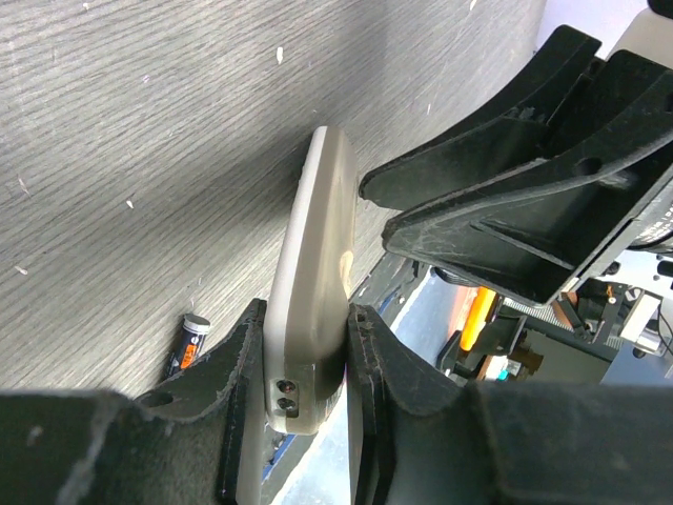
- measured depth of point (416, 185): 22.1cm
- camera distance difference point (261, 240) vs point (194, 284): 3.0cm
- point (184, 409) depth (from camera): 6.5cm
- measured depth of point (595, 197): 18.4cm
- depth to point (161, 152): 13.9cm
- range to point (529, 152): 22.4cm
- dist point (529, 152) to point (194, 284): 16.9cm
